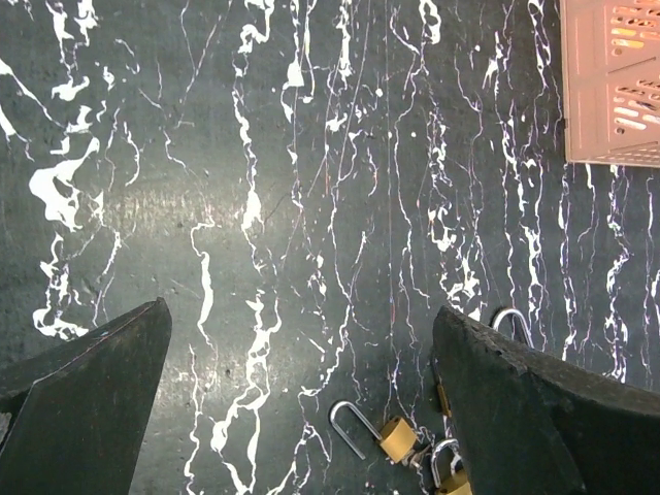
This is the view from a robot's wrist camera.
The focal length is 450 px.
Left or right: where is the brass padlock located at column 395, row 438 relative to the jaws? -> Right.
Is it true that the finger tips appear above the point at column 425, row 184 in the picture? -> No.
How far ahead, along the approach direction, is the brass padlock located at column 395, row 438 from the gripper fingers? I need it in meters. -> 0.036 meters.
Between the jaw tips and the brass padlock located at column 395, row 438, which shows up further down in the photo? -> The brass padlock located at column 395, row 438.
